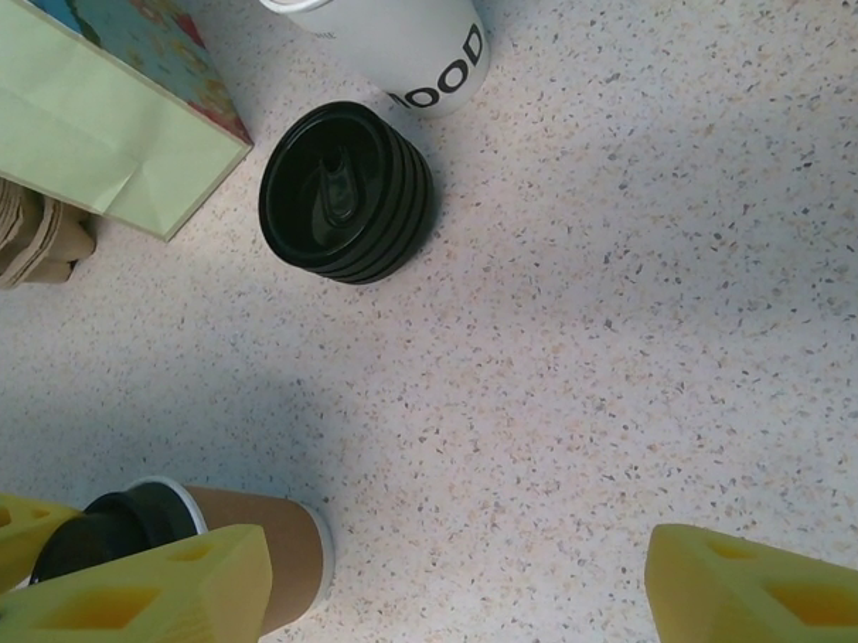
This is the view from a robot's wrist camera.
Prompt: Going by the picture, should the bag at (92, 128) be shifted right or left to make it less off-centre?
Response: right

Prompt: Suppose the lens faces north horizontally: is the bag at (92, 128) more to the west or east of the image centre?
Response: west

